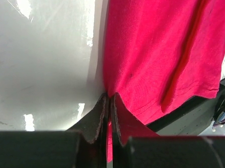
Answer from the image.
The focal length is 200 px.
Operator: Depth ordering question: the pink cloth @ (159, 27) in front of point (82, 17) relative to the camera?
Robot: Nope
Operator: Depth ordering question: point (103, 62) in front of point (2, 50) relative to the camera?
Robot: Nope
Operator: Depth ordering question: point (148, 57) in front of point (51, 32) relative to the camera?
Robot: Nope
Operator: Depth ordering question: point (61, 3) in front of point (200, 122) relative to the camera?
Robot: Yep
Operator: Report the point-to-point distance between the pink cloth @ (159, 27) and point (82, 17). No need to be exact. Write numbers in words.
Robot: Six centimetres
